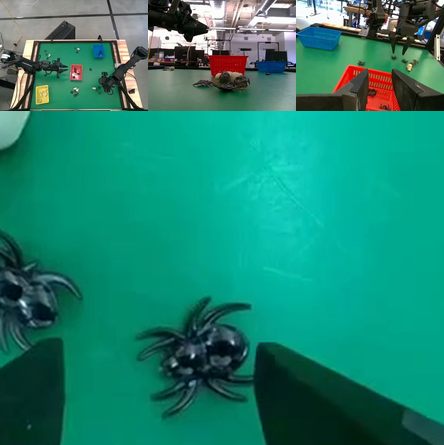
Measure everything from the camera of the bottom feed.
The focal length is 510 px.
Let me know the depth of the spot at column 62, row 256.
5 in

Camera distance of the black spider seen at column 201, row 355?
5 in

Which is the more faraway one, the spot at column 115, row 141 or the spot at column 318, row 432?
The spot at column 115, row 141

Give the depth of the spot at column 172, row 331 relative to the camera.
5 in

